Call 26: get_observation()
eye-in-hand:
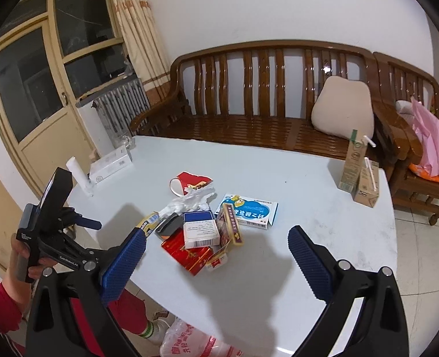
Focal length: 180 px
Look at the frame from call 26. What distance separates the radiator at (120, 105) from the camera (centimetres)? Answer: 114
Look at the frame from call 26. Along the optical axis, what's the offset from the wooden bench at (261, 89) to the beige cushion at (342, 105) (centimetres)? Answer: -37
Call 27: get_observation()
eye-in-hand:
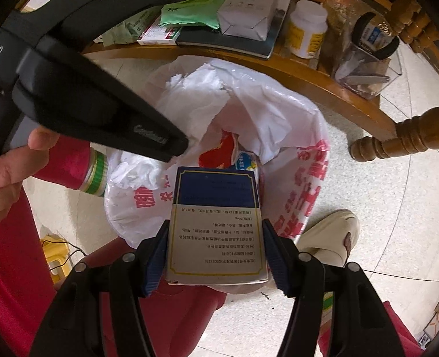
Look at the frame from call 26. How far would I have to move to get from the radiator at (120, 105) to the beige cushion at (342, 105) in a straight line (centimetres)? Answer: 153
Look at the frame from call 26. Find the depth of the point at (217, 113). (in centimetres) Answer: 146
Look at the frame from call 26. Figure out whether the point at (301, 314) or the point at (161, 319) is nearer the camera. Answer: point at (301, 314)
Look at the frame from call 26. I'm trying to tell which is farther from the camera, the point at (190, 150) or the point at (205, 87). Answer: point at (205, 87)
